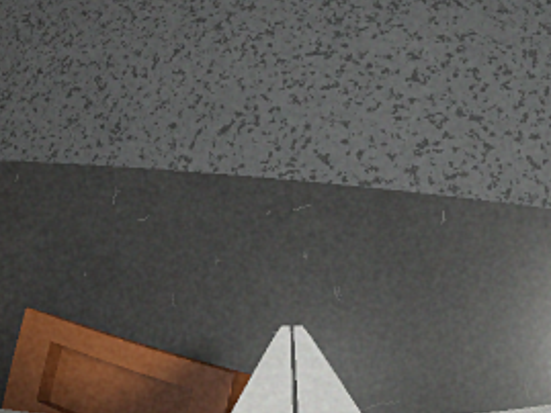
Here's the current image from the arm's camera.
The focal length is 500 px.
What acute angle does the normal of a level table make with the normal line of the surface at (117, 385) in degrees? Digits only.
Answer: 0
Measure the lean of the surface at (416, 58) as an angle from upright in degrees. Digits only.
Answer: 90
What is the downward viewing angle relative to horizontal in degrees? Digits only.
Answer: 67
